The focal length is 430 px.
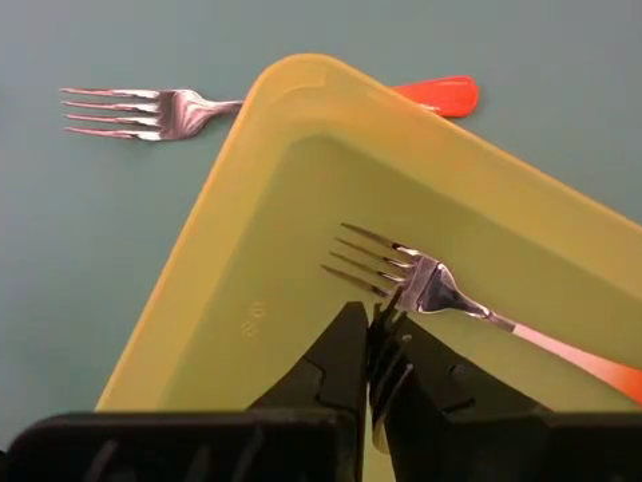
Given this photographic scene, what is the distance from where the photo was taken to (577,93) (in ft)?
0.603

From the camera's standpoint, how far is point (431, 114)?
0.179 metres

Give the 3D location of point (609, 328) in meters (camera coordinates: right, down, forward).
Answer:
(0.127, 0.039, 0.187)

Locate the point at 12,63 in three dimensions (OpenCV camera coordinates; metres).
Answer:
(-0.121, -0.070, 0.172)

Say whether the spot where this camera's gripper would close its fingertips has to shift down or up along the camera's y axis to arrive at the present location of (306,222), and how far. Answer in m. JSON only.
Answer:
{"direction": "up", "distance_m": 0.027}

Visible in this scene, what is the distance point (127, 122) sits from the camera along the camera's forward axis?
17.3 centimetres

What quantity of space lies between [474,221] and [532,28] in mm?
86

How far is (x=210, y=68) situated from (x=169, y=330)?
0.351 ft

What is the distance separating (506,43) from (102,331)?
206 millimetres

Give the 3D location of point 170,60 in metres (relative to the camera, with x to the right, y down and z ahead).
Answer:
(-0.060, -0.072, 0.175)

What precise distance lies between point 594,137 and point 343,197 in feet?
0.373

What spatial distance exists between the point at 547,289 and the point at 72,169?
20.3 centimetres

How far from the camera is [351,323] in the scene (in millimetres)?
91

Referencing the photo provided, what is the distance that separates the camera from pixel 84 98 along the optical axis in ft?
0.570

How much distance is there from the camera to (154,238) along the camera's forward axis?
17.7 centimetres

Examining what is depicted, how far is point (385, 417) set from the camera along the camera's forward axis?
88mm

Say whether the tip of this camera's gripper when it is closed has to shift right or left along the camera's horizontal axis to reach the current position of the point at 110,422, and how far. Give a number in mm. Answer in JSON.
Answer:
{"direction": "left", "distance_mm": 29}

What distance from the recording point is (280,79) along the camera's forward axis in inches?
6.87

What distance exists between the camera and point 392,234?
0.591 feet

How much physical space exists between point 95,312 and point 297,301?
0.268 feet

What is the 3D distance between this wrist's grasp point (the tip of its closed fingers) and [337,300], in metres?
0.073

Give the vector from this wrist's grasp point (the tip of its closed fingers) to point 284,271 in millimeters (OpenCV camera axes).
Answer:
(-28, -8, 71)
